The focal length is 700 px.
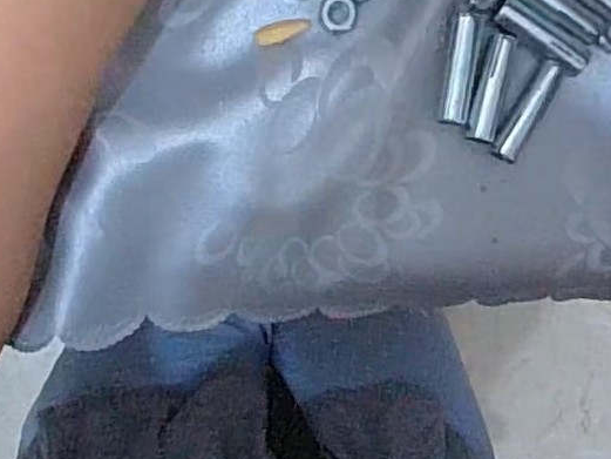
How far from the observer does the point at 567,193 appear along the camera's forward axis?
0.278 metres

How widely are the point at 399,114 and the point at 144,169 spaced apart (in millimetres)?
96

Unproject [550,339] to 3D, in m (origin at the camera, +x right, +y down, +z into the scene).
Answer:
(0.377, 0.170, 1.072)

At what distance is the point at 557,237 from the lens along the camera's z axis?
0.280 meters

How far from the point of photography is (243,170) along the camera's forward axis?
0.838 ft

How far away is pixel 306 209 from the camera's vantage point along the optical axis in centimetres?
26.3

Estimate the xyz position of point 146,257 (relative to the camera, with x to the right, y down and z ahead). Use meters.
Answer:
(-0.060, 0.011, 0.262)

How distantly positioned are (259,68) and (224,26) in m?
0.020

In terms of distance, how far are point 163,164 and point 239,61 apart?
0.047 metres

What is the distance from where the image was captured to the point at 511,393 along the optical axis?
3.499 feet

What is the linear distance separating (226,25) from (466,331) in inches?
33.58

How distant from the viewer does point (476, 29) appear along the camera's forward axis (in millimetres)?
262

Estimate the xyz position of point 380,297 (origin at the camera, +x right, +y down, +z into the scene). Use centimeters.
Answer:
(3.1, 2.8, 28.9)

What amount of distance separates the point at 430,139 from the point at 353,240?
0.048 meters

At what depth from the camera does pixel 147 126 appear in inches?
9.83

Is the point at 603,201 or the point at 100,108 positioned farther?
the point at 603,201

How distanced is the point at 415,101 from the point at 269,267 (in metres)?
0.084

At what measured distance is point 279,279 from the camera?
0.277 metres

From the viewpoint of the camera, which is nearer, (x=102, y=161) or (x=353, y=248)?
(x=102, y=161)

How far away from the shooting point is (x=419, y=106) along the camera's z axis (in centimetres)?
26.6

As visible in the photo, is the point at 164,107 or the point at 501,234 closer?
the point at 164,107
